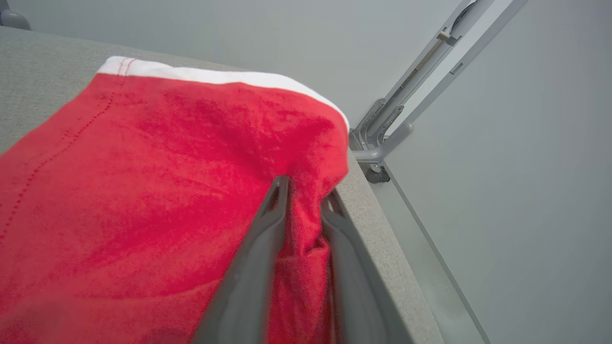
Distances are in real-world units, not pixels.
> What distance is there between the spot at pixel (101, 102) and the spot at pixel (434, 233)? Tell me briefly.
Close to 78.7 cm.
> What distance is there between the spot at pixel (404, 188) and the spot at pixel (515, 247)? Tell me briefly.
Close to 32.8 cm.
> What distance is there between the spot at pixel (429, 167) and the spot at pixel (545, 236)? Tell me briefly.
Close to 31.2 cm.
